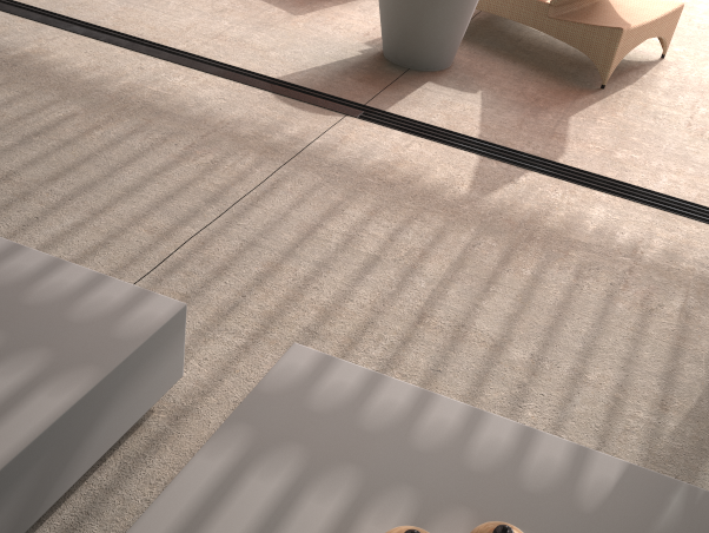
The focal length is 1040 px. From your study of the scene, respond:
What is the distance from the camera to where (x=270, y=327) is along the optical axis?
2708 millimetres

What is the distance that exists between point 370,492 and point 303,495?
121 millimetres

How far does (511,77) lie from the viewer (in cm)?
449

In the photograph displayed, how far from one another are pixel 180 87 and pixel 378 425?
2.20 m

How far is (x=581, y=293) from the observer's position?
9.91ft

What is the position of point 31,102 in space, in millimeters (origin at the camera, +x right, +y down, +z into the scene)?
(-1101, -564, 3648)

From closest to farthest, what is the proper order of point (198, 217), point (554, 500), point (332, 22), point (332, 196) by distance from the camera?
1. point (554, 500)
2. point (198, 217)
3. point (332, 196)
4. point (332, 22)

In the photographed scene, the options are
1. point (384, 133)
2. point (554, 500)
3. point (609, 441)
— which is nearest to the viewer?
point (554, 500)

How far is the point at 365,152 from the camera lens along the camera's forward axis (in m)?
3.63

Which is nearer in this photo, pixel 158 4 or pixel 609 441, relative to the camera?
pixel 609 441

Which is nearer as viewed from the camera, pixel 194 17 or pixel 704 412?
pixel 704 412

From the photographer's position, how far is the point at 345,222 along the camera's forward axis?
3208mm

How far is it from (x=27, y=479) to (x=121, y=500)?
0.85 ft

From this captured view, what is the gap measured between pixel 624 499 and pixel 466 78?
2.76 m

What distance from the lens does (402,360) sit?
265cm

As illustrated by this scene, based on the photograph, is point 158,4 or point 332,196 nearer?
point 332,196

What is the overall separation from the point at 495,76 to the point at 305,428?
110 inches

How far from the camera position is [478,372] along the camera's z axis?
265cm

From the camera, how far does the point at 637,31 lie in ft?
14.7

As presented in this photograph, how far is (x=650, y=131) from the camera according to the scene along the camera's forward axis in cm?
417

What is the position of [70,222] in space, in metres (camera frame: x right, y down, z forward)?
(-0.80, -0.13, 3.02)

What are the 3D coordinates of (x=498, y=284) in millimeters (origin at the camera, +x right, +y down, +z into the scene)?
(419, 53, 3005)

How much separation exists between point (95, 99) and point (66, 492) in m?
1.91
